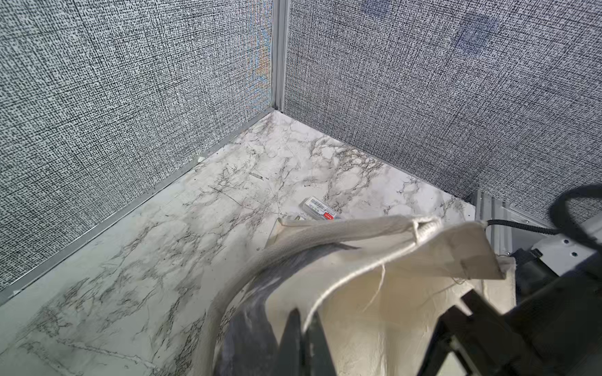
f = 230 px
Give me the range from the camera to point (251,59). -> 705mm, roughly.
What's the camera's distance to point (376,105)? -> Close to 731mm.
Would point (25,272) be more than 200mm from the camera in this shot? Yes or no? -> Yes
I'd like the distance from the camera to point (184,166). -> It's roughly 609mm from the lens.
